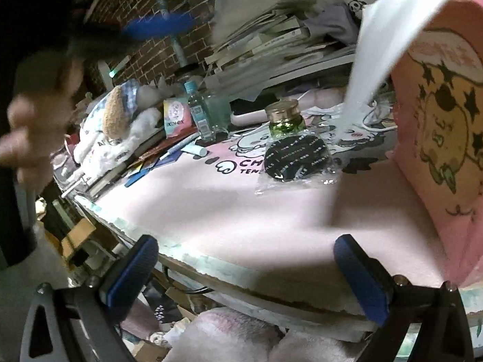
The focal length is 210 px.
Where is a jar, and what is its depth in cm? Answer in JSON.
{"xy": [284, 116], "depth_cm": 24.2}
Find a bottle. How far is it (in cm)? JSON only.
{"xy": [199, 110], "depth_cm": 33.9}
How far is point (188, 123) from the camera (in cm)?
43.1
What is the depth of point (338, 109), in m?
0.288
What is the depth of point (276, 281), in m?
0.114
